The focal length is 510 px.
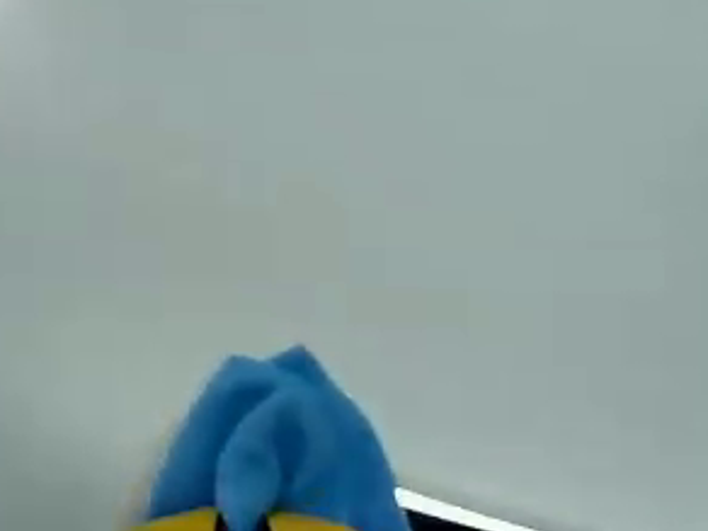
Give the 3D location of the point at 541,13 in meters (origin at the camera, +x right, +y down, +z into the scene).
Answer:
(0.118, -0.143, 0.260)

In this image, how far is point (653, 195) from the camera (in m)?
0.20

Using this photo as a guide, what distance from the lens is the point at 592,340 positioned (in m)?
0.16

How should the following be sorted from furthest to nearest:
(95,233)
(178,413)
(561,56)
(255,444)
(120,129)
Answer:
(561,56) → (120,129) → (95,233) → (178,413) → (255,444)

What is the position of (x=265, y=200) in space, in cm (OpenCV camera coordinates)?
(-3.2, -2.4, 18.3)

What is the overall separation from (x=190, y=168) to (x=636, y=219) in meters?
0.18

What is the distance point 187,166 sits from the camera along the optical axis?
19.1 centimetres

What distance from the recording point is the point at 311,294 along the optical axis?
16.6 centimetres

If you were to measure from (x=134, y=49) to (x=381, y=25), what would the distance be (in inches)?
5.03

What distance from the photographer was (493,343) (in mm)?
161

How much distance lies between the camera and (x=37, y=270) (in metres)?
0.16

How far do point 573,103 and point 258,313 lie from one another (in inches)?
6.93

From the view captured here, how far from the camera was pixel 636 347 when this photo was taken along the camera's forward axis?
163 millimetres

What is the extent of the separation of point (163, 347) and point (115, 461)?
4.0cm

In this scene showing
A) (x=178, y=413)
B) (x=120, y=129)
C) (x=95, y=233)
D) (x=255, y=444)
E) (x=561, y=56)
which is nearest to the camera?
(x=255, y=444)

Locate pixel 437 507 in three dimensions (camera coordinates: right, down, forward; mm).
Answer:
(27, 66, 131)

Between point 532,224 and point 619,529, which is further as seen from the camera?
point 532,224

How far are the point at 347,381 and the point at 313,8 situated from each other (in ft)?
0.65

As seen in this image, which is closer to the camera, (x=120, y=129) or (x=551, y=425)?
(x=551, y=425)

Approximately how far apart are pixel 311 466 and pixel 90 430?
7.5cm

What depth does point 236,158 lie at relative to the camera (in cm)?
19.3

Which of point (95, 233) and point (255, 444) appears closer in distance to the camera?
point (255, 444)

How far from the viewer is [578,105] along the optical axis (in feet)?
0.72
